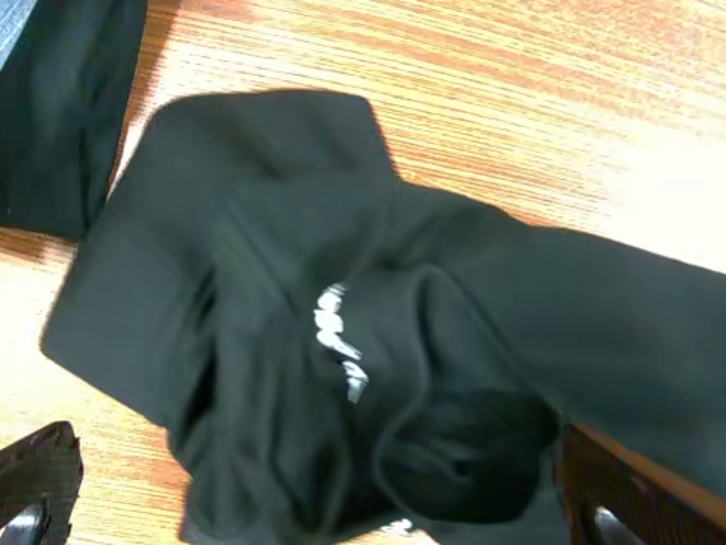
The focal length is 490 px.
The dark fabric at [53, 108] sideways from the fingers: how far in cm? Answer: left by 10.2 cm
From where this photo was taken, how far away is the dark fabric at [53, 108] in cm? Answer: 18.6 cm
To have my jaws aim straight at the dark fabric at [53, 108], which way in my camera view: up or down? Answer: up
